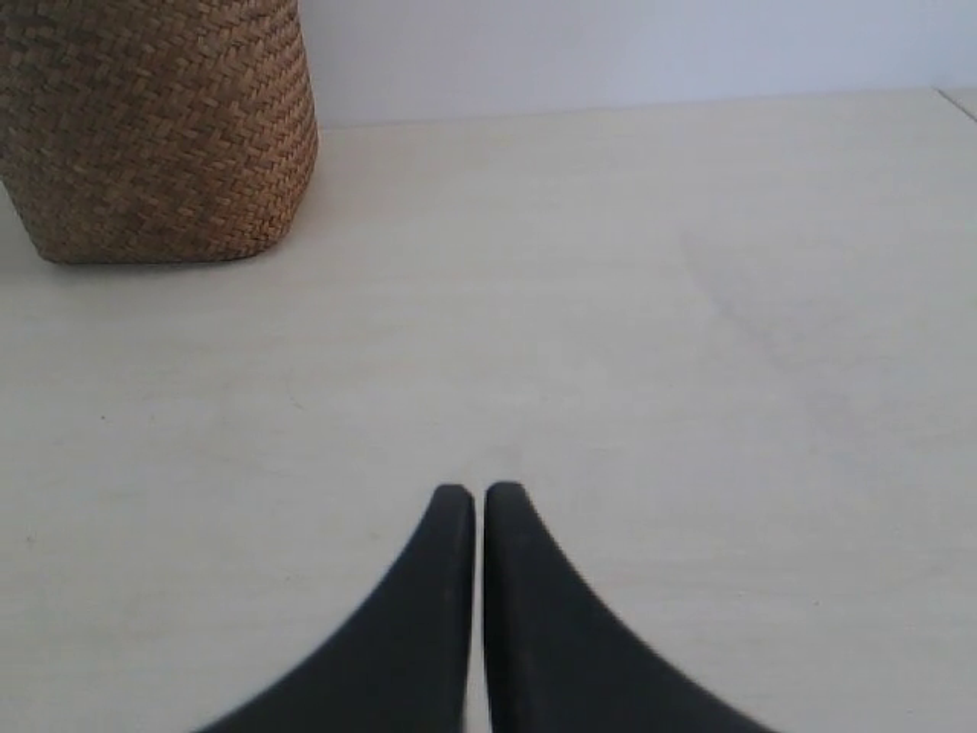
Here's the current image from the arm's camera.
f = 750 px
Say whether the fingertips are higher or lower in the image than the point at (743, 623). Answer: Higher.
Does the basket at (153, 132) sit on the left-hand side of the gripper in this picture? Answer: Yep.
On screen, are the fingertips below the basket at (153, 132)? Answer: Yep.
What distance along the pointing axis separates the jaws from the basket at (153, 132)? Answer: 33.0 cm.
